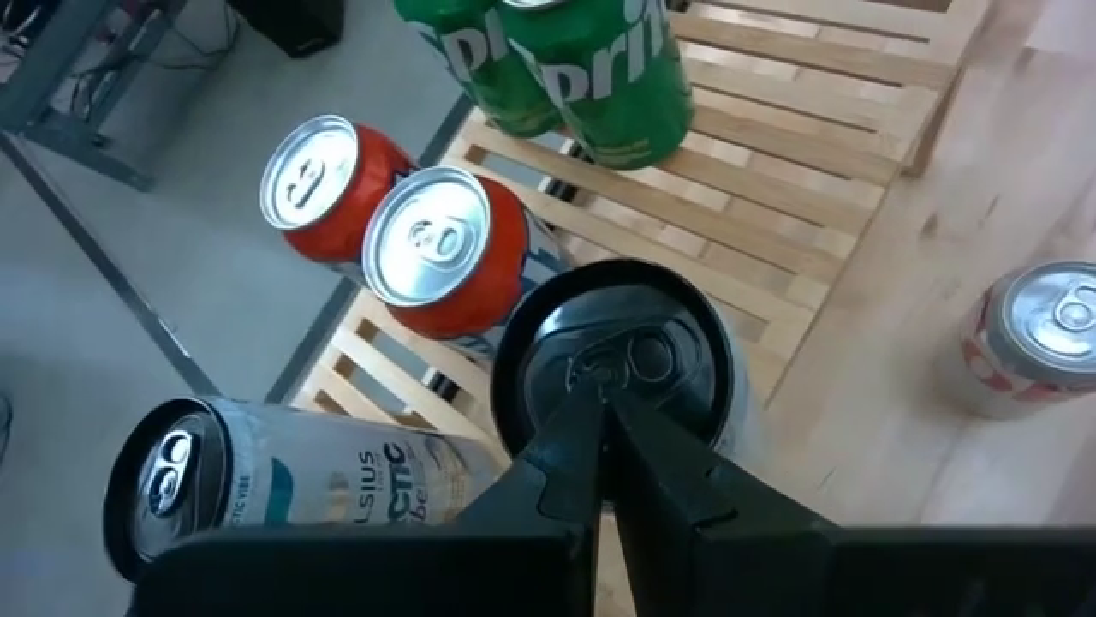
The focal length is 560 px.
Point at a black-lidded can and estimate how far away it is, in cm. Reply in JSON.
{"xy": [230, 463], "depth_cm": 15.6}
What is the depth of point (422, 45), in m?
1.94
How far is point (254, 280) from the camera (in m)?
1.94
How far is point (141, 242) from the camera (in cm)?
230.7
